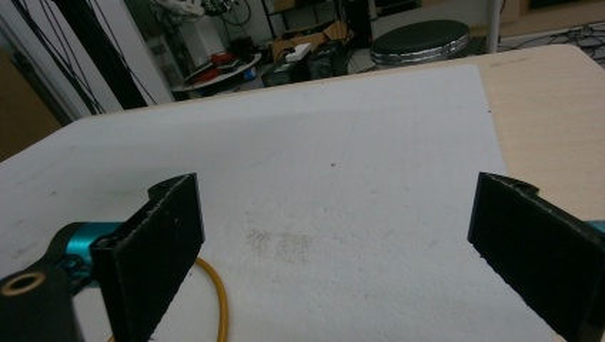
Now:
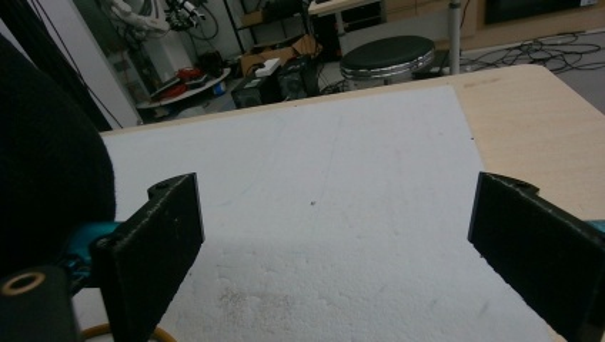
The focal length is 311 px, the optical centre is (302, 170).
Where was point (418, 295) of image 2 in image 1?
[421, 237]
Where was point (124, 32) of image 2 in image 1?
[162, 16]
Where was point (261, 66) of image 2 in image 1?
[292, 50]
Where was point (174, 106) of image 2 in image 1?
[206, 90]
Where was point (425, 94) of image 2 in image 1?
[449, 72]
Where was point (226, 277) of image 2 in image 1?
[253, 221]
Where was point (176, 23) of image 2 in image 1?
[210, 8]
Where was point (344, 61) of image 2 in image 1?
[374, 46]
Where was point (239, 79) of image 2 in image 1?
[269, 64]
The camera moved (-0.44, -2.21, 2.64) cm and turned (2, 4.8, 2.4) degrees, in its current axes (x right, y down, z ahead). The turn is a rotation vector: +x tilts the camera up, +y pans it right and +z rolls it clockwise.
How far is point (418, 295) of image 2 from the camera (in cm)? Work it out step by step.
In image 1: (421, 237)
Lens distortion: small
Corrected for the turn = (421, 237) rotated by (-2, -4.8, -2.4) degrees = (396, 242)
Parallax in y = 242 − 295 = -53 px
Pixels from centre = 242 − 170 = 72 px
Depth = (focal length × move down − pixels from centre × move ahead) / parallax = (311 × (-2.21) − 72 × 2.64) / (-53) = (-687.31 − 190.08) / (-53) = -877.39 / (-53) = 16.6 cm
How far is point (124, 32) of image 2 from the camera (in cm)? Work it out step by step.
In image 1: (162, 16)
Lens distortion: small
Corrected for the turn = (162, 16) rotated by (-2, -4.8, -2.4) degrees = (126, 30)
Parallax in x = 126 − 124 = 2 px, too small to triangulate
Depth by eye ≈ 234.1 cm
